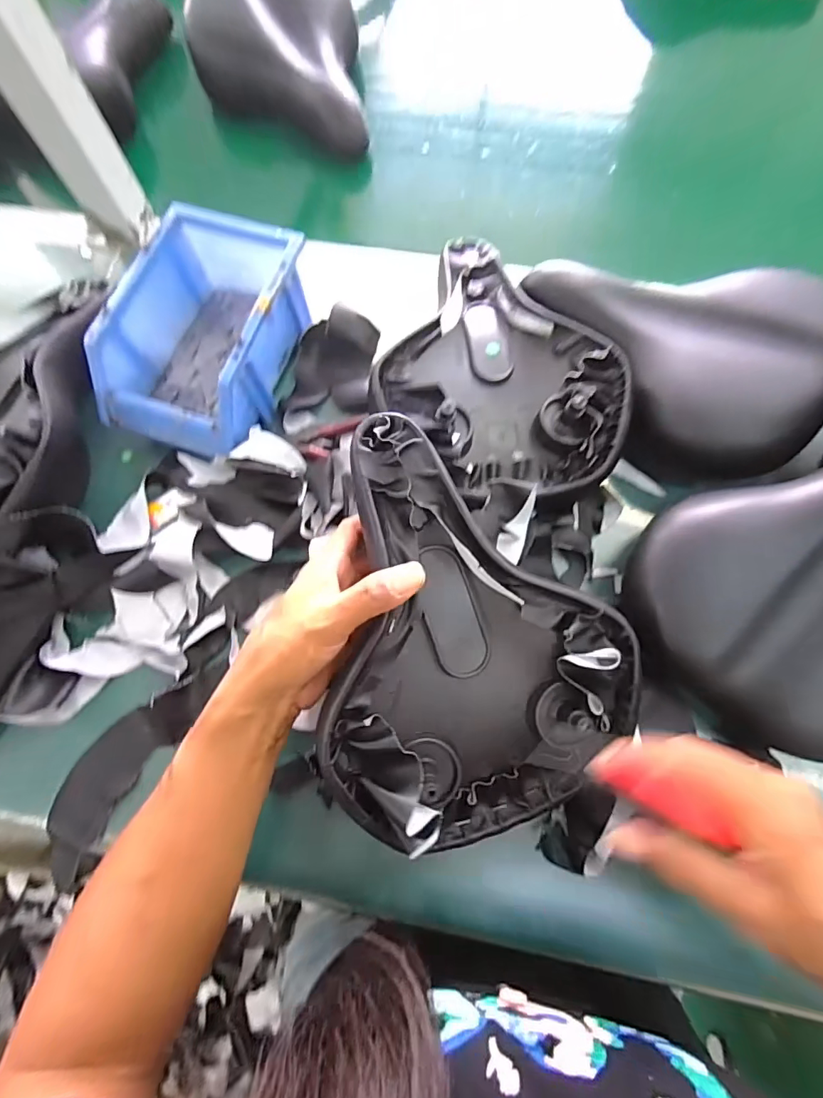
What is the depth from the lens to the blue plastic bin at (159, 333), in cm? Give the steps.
Opposite edges: (238, 217), (157, 441)
True size across the line of sight ≈ 19.3 cm
Size in the image = √((238 - 157)² + (441 - 217)²) = 238 px
Focal length ≈ 480 px
Depth = focal length × true size / size in the image = 480 × 19.3 / 238 = 38.9 cm
